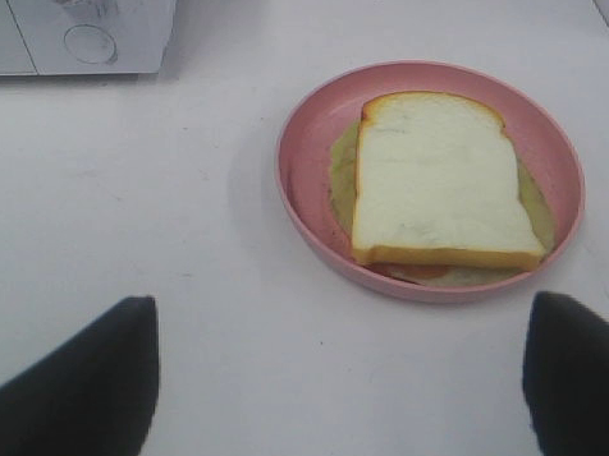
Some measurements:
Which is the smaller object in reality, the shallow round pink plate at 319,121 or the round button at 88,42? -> The round button
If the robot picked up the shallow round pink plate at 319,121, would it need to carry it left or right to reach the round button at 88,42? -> Left
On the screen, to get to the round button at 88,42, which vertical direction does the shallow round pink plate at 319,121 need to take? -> Up
